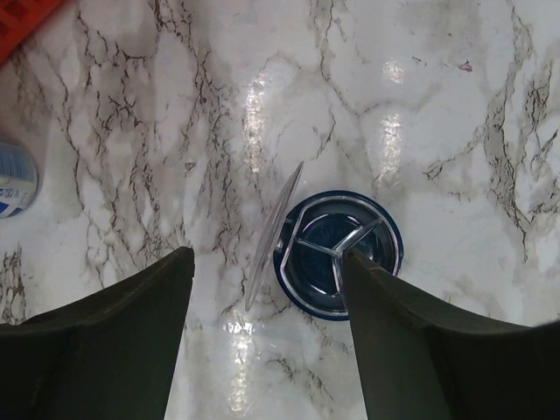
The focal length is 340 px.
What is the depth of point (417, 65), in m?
0.213
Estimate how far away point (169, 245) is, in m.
0.211
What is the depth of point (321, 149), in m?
0.212
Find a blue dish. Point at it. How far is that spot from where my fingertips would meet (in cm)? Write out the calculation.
Where the fingertips would meet: at (267, 257), depth ≈ 14.9 cm
Blue dish: at (325, 257), depth ≈ 20.6 cm
Forward = object depth - fingertip depth = 20.6 - 14.9 = 5.7 cm
Right of the fingertips ≈ 3.3 cm
Down from the fingertips ≈ 0.7 cm
Straight-line distance = sqrt(forward^2 + right^2 + down^2) = sqrt(5.7^2 + 3.3^2 + 0.7^2) = 6.6 cm
